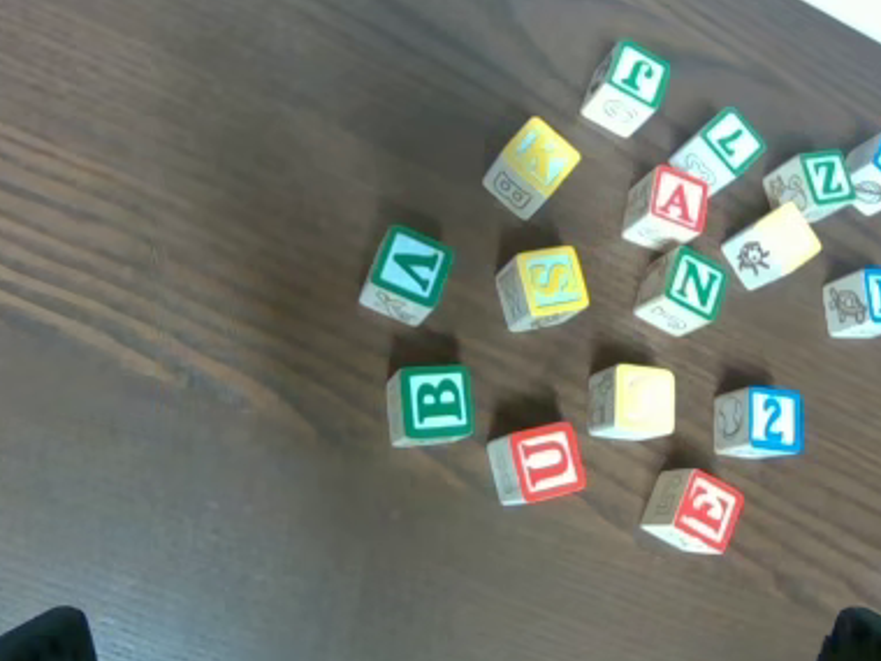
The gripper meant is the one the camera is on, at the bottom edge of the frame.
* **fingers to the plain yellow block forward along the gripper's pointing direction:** 9.2 inches
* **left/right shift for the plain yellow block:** Right by 3.2 inches
